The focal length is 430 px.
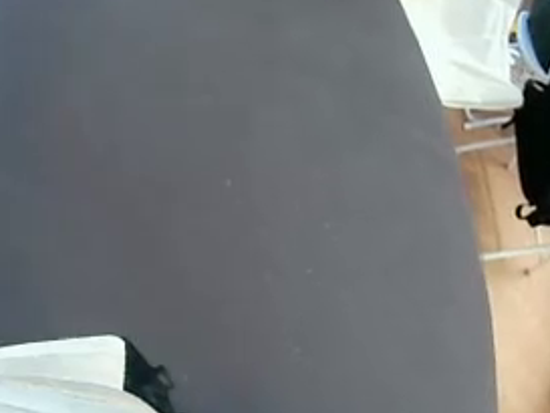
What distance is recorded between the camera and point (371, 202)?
0.42m

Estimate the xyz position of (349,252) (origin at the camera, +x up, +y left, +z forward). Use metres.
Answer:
(-0.042, -0.070, 0.398)

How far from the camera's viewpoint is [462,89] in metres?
1.08

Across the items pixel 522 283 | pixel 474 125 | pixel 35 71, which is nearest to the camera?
pixel 35 71

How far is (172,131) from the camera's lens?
1.302ft

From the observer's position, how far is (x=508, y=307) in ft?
4.40

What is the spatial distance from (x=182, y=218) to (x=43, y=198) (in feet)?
0.42

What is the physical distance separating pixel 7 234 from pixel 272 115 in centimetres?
27.9

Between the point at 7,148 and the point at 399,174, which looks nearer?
the point at 7,148

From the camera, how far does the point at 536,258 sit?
57.15 inches

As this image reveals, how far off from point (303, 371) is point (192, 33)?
37.1 cm

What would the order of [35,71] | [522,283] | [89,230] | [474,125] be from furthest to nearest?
1. [474,125]
2. [522,283]
3. [35,71]
4. [89,230]

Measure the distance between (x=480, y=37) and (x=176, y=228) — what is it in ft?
3.85

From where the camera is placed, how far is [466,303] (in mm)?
416

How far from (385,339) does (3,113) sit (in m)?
0.44

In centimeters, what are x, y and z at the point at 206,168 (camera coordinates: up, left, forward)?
(3.6, 6.2, 39.1)

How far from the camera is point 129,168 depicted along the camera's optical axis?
374 mm

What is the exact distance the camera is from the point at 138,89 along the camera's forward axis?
40.6 centimetres

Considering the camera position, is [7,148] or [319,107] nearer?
[7,148]

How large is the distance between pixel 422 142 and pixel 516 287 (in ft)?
3.97

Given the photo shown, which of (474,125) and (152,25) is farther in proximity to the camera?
(474,125)

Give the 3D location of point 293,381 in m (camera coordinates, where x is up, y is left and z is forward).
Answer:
(-0.148, -0.018, 0.342)

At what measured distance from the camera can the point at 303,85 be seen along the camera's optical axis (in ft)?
1.49
